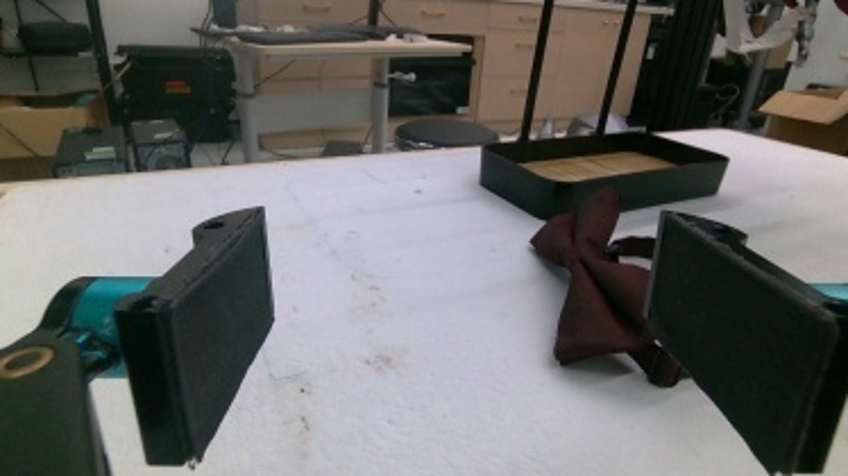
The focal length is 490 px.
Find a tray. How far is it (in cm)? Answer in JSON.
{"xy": [529, 184], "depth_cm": 34.5}
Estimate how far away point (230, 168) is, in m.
0.404
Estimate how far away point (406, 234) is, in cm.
31.0
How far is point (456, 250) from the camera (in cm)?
29.4
